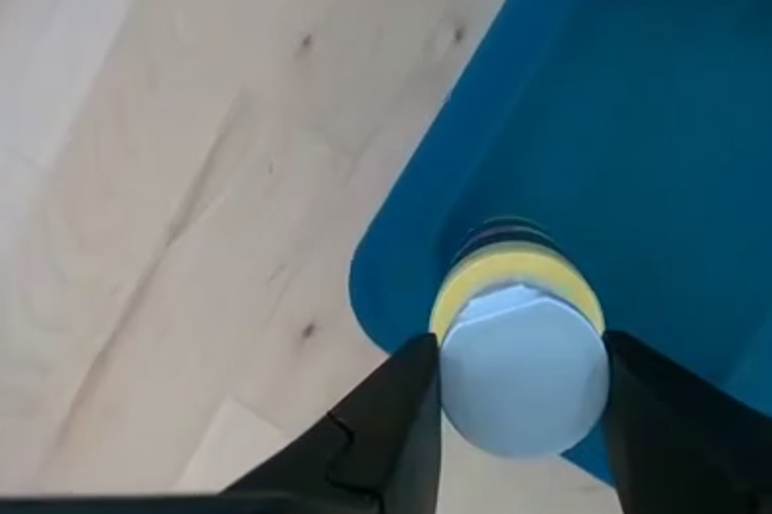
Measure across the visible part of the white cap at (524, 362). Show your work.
Real size ≈ 2.6 cm
Opposite edges: (524, 284), (524, 455)
Size in pixels = 455 − 284 = 171 px
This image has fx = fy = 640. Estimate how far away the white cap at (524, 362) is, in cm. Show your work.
Distance from the camera = focal length × real size ÷ size in pixels = 640 × 2.6 ÷ 171 = 9.7 cm
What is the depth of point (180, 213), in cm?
21.8
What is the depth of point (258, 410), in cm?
21.9
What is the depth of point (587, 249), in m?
0.209
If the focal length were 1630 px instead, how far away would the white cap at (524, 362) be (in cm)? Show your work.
Distance from the camera = focal length × real size ÷ size in pixels = 1630 × 2.6 ÷ 171 = 24.8 cm
